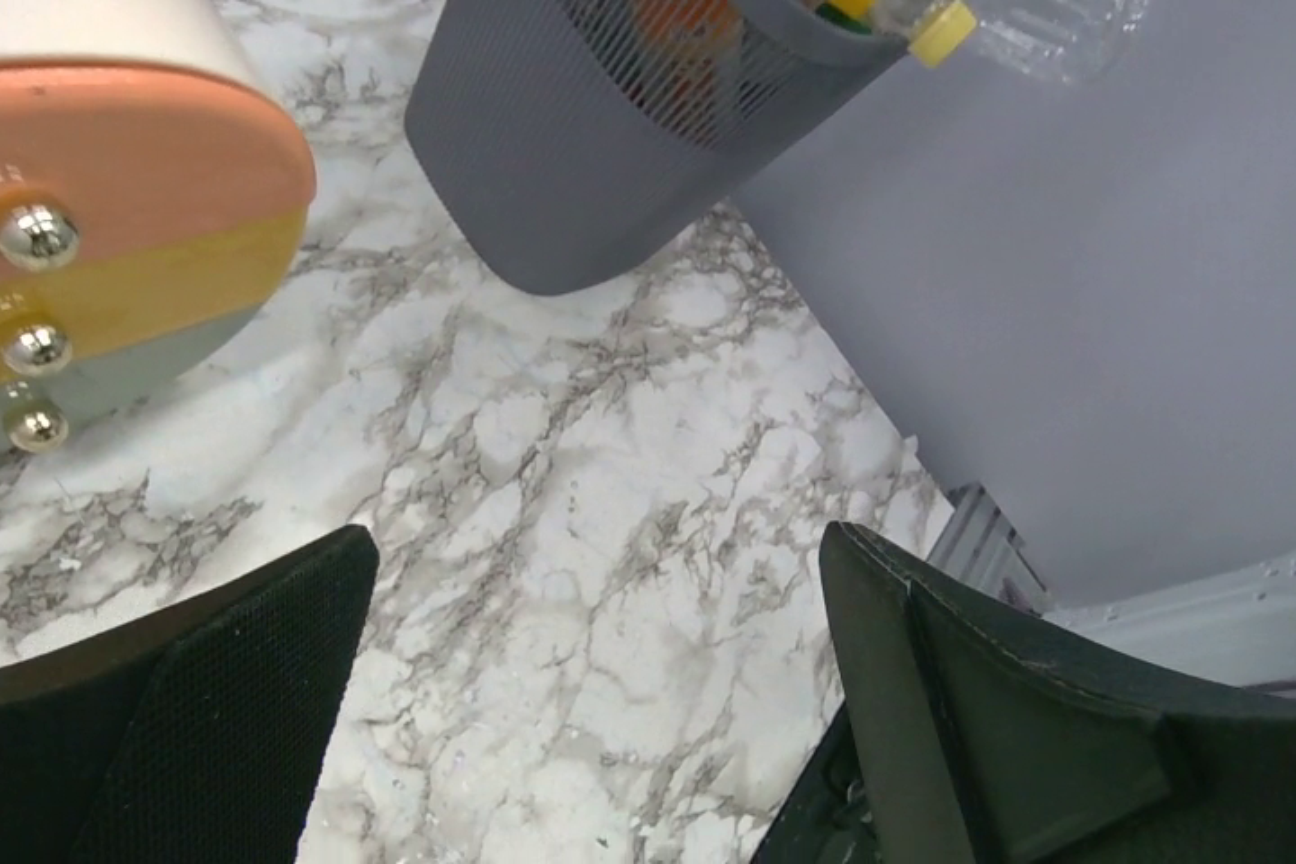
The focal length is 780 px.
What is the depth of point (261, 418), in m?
0.45
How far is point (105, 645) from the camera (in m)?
0.09
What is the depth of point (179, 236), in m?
0.29
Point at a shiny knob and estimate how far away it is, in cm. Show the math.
Location: (35, 233)
Edge pixels: (36, 204), (36, 270)
Apparent size = 270 − 204 = 66 px
Physical size ≈ 1.9 cm
Depth = focal length × physical size ÷ apparent size = 780 × 1.9 ÷ 66 = 22.5 cm
